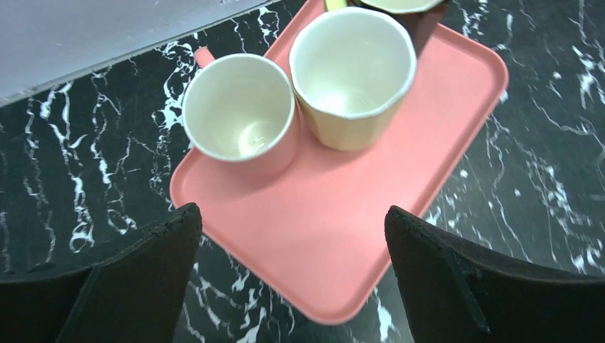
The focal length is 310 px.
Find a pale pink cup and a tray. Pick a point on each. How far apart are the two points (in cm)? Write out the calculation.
Pale pink cup: at (240, 116), depth ~ 28.7 cm
Tray: at (297, 225), depth ~ 29.7 cm
Offset in the image plane ~ 11.6 cm
Depth offset = 29.7 - 28.7 = 1.0 cm
Total distance = sqrt(offset in the image plane**2 + depth offset**2) = sqrt(11.6**2 + 1.0**2) = 11.6 cm
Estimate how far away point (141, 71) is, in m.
0.357
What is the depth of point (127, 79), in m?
0.358
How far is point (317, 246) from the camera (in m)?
0.290
